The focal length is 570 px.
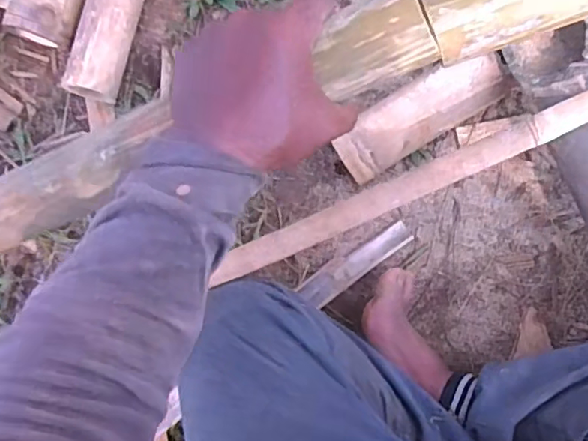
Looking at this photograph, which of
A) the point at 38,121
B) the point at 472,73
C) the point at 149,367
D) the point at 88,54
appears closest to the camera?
the point at 149,367

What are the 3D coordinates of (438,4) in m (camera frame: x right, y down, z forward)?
(0.092, -0.135, 0.354)

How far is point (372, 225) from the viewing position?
700mm

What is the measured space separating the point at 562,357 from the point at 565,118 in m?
0.234

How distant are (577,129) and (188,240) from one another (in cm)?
39.0

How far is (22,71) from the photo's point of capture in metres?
0.872

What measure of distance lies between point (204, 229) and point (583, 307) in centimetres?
49.6

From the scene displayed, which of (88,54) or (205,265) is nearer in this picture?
(205,265)

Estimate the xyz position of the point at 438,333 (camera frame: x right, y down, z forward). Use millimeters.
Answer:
(175, 136, 661)

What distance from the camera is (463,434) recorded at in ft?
1.805

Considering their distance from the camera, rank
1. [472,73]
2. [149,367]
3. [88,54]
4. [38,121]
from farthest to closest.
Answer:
[38,121] → [88,54] → [472,73] → [149,367]

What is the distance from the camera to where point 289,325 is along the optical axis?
0.538m

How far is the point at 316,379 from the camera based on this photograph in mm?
509

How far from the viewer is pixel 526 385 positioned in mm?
522

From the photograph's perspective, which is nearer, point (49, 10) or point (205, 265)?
point (205, 265)

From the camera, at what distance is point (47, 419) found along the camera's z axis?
29.9 cm

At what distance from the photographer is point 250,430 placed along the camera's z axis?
0.497 m

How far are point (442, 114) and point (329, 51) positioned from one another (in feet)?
0.964

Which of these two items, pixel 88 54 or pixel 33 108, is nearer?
pixel 88 54

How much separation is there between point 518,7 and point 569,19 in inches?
1.34

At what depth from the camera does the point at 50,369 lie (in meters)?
0.306

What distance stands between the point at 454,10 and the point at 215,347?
34.8cm

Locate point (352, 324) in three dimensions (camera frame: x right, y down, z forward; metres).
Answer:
(0.074, 0.126, 0.681)
